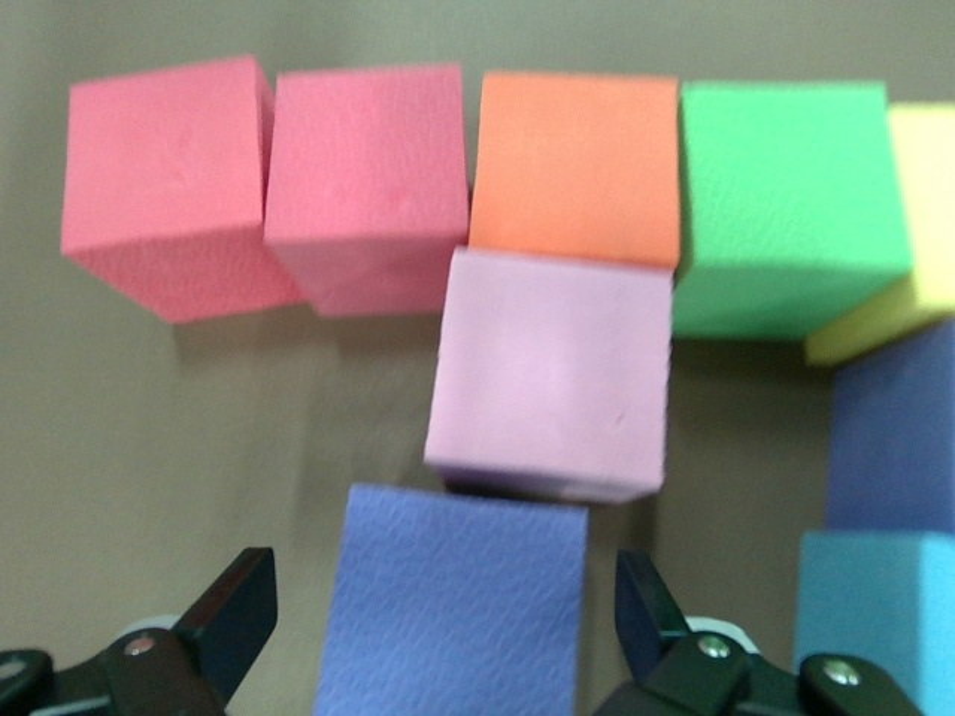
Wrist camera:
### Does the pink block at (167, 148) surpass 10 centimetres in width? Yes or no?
No

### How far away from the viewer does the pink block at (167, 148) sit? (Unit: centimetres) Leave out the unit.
17.6

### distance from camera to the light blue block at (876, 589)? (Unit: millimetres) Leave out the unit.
153

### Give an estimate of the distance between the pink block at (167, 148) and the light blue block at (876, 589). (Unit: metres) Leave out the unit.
0.239

